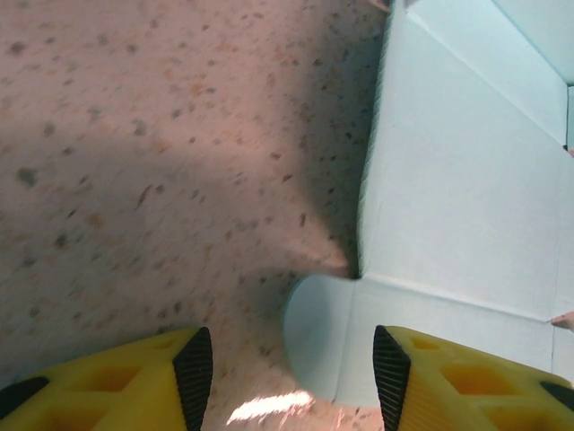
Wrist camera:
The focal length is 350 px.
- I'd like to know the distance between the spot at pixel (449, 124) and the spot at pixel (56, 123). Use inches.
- ~5.7 inches
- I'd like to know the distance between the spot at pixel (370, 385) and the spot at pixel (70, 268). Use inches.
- ~4.0 inches
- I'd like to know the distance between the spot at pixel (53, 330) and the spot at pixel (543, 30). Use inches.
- ~9.9 inches
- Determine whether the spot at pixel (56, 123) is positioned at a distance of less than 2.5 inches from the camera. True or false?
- false
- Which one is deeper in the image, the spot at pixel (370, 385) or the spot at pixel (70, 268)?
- the spot at pixel (370, 385)
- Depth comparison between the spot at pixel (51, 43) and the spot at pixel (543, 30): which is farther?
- the spot at pixel (543, 30)
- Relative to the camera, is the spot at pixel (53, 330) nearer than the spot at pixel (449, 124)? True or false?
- true
